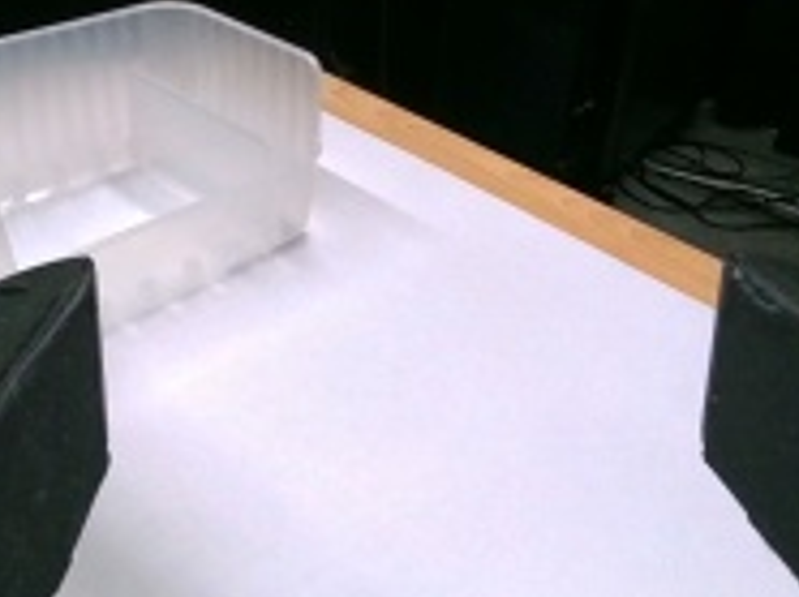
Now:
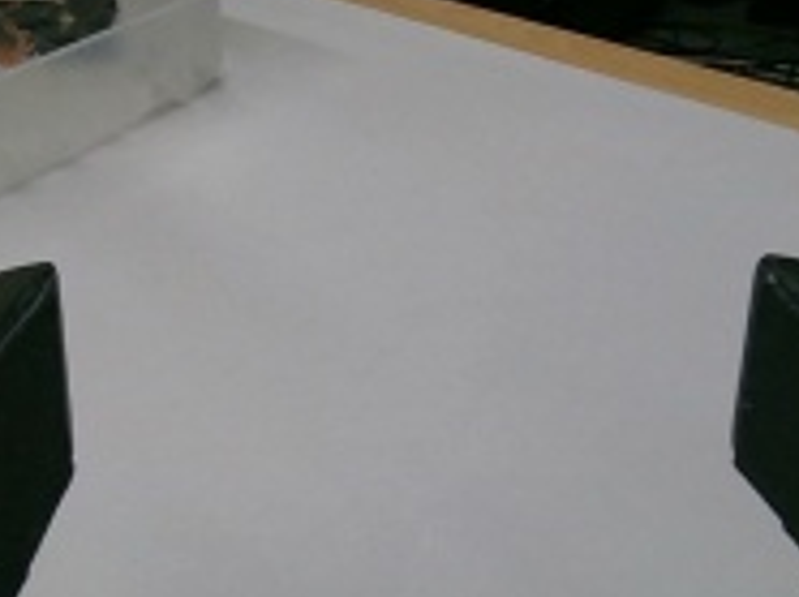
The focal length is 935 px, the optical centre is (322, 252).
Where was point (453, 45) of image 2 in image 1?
[525, 228]
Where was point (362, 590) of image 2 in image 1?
out of view
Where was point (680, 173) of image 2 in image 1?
hidden
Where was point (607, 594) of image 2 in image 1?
out of view
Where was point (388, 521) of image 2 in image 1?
out of view
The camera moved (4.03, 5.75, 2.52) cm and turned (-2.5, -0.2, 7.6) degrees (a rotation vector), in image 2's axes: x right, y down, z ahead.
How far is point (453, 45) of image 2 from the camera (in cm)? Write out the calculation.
Same point in image 1: (525, 228)
Lens distortion: small
With the camera's turn undone = (525, 228) rotated by (2.5, 0.2, -7.6) degrees = (521, 160)
Shift in y = 160 - 45 = 115 px
Pixels from centre = 160 - 252 = -92 px
Depth = (focal length · move down - pixels from centre · move ahead) / shift = (935 · 5.75 - (-92) · 2.52) / 115 = (5376.25 - (-231.84)) / 115 = 5608.09 / 115 = 48.8 cm
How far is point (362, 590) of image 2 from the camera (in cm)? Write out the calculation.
Same point in image 1: out of view, so can't triangulate
Estimated depth ≈ 22.9 cm
